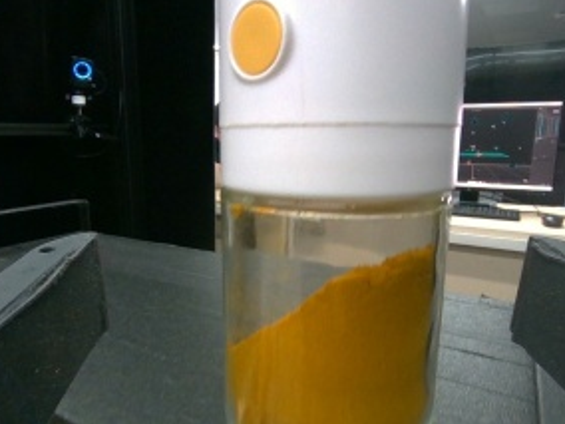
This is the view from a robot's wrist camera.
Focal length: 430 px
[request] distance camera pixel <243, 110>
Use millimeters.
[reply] Depth: 87 mm.
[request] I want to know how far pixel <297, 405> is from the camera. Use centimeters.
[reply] Looks like 8.7 cm.
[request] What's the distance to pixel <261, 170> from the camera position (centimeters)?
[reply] The camera is 8.5 cm from pixel <261, 170>.
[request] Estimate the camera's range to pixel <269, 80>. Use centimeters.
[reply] Roughly 8.2 cm.
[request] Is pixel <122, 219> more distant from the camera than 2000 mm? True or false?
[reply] false
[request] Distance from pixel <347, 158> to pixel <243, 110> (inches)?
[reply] I'd say 0.9 in.
